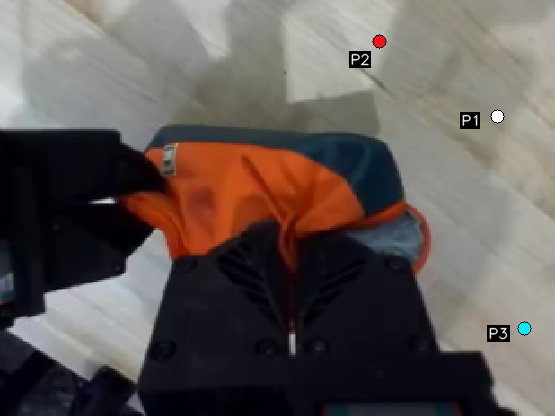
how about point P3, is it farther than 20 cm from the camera yes
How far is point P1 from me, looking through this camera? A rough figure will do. Estimated at 28 cm.
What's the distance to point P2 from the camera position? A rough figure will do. Point P2 sits about 27 cm away.
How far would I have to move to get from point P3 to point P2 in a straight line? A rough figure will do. Best guess: 26 cm.
